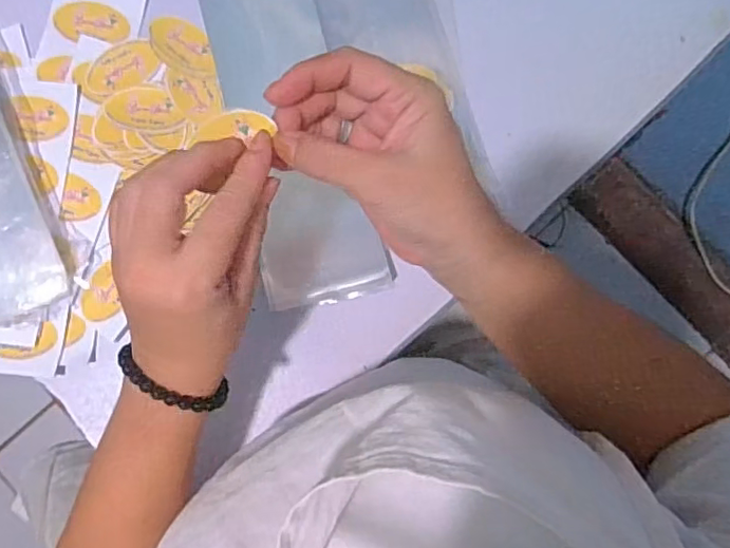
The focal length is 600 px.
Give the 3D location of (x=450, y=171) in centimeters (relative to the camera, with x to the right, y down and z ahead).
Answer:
(4.0, -5.0, 29.0)

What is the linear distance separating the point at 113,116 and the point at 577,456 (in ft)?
1.317

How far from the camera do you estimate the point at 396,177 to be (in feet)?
0.938

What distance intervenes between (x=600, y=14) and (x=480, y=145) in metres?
0.155

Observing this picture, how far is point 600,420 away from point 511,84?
0.920ft

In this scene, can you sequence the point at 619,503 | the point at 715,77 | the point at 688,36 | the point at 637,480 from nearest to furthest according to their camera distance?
the point at 619,503
the point at 637,480
the point at 688,36
the point at 715,77

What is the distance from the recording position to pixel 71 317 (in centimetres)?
44.2

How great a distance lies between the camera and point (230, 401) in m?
0.436

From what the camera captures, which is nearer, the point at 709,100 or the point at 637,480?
the point at 637,480

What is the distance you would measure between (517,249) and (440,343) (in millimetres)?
302

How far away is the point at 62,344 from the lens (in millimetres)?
440

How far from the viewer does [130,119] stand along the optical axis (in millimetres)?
457

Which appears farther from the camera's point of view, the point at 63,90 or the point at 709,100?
the point at 709,100

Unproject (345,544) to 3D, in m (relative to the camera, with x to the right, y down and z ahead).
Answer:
(-0.010, 0.118, 0.268)

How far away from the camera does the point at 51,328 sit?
43.6 cm

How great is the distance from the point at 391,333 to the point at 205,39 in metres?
0.282

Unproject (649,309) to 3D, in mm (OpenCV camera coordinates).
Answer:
(604, 74, 1352)

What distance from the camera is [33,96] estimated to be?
1.504 feet

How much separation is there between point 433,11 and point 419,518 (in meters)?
0.406

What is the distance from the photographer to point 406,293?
46.8cm

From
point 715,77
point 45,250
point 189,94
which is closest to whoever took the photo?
point 45,250

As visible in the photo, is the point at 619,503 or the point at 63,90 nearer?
the point at 619,503

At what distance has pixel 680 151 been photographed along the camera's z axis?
1.202 m
